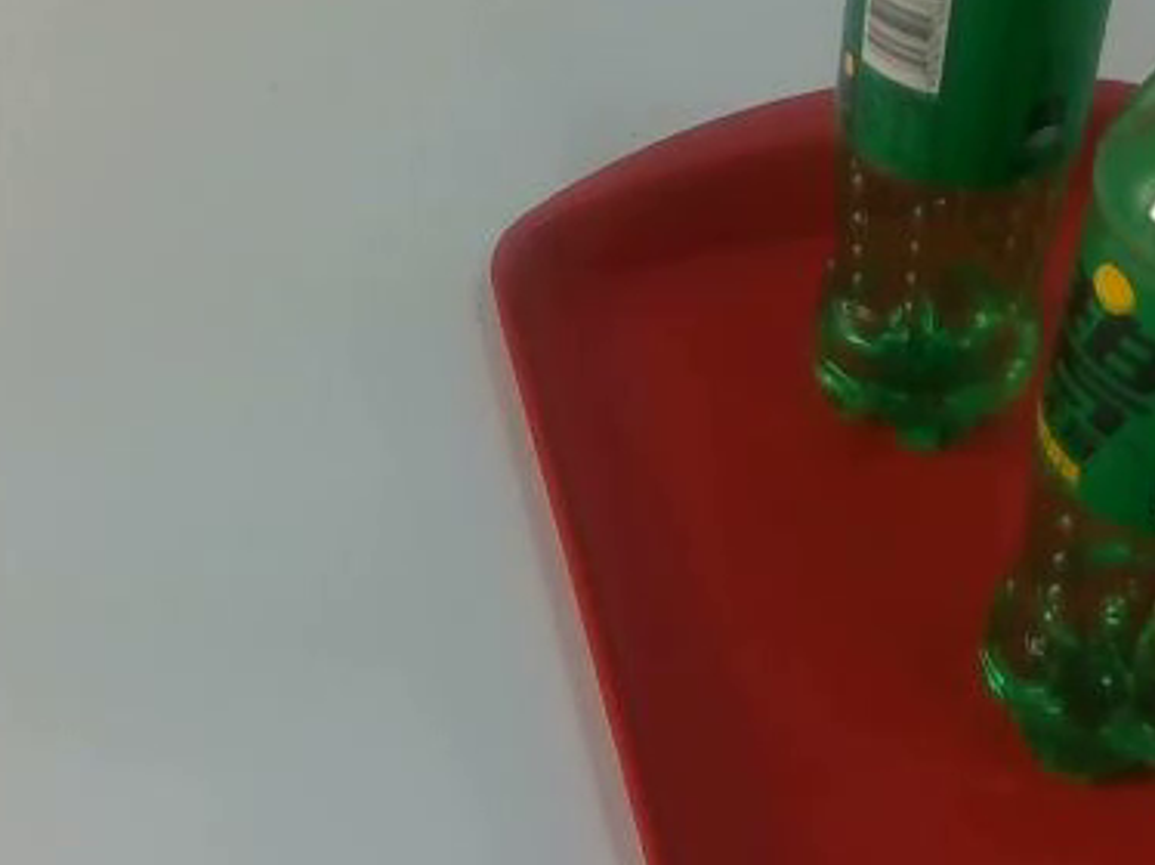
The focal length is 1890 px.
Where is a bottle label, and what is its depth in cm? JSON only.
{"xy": [971, 63], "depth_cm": 43.5}
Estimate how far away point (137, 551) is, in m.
0.526
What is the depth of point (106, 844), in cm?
46.4
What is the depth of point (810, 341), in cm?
56.9
